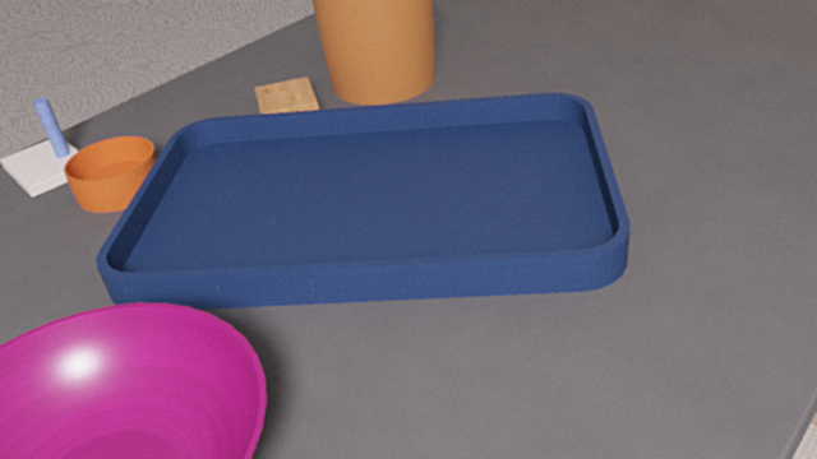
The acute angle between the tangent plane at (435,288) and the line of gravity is 0°.
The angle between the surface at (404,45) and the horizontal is 87°.
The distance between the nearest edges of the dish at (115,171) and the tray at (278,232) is 0.6 centimeters.
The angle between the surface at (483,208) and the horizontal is 0°.
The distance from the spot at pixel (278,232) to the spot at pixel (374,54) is 21.7 centimeters.
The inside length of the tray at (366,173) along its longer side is 33.5 centimeters.
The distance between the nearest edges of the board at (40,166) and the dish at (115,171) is 1.5 centimeters.
